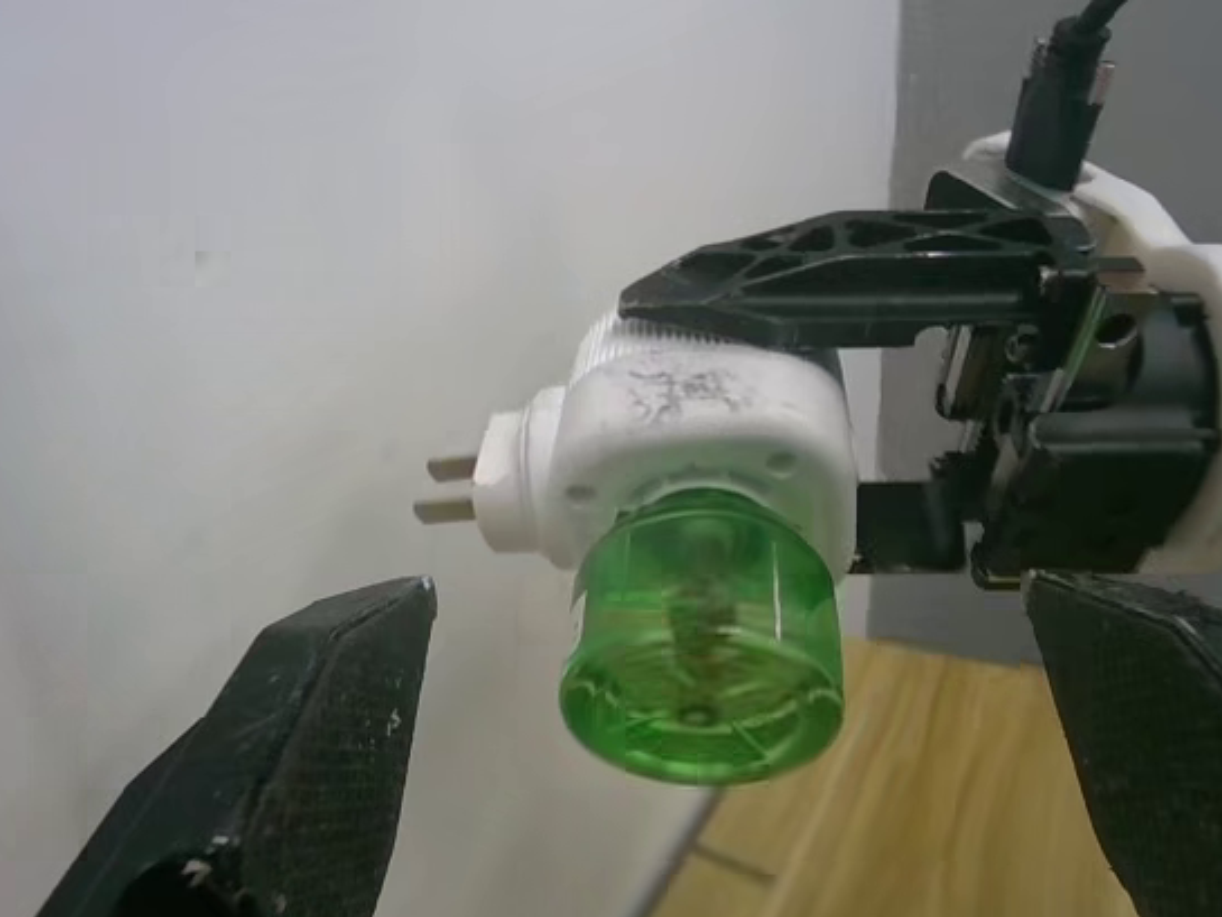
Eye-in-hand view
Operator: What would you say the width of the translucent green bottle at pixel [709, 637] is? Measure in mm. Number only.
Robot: 33
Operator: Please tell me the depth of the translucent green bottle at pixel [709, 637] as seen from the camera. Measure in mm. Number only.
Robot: 106
